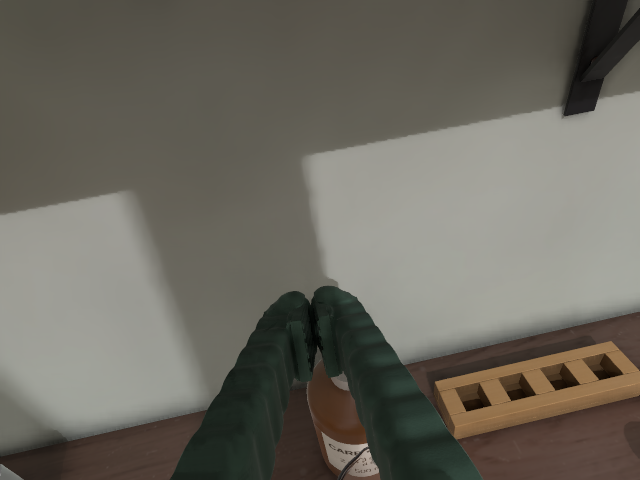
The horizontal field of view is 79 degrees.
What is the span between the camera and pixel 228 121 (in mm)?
262

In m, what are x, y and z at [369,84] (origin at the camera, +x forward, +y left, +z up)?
(0.263, -0.034, 0.105)

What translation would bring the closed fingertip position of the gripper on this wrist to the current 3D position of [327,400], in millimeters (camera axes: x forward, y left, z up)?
(88, -9, -81)

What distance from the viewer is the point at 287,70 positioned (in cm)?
24.9

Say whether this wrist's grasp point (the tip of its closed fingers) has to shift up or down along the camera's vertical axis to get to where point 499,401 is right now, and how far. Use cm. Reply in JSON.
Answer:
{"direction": "down", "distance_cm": 11.0}

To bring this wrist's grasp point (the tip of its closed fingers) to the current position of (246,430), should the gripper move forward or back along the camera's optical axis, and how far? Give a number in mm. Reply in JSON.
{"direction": "back", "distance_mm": 115}

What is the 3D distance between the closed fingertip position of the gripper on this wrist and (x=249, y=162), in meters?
0.128

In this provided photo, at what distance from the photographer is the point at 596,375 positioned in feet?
1.359

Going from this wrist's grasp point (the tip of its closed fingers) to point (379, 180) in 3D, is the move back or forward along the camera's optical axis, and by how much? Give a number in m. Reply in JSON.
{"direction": "forward", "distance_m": 0.080}

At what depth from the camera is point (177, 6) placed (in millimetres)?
219

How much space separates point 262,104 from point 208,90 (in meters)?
0.035

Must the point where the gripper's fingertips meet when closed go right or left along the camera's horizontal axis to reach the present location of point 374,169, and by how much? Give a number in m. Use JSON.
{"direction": "right", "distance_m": 0.046}

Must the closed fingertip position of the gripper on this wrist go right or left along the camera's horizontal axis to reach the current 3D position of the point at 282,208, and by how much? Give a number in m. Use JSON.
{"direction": "left", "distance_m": 0.026}

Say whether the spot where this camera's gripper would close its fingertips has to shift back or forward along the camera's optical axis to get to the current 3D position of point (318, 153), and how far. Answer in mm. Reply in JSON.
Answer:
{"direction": "forward", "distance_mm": 58}

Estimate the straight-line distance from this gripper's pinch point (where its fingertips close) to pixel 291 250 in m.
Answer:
0.117

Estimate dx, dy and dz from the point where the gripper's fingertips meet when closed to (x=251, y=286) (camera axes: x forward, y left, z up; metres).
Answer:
(0.124, 0.059, 0.008)

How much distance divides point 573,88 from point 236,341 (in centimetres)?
36.1

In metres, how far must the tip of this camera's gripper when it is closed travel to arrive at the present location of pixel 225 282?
0.142

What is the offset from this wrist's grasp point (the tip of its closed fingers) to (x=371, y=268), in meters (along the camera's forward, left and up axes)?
(0.136, -0.052, 0.023)

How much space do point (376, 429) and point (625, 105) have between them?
340mm
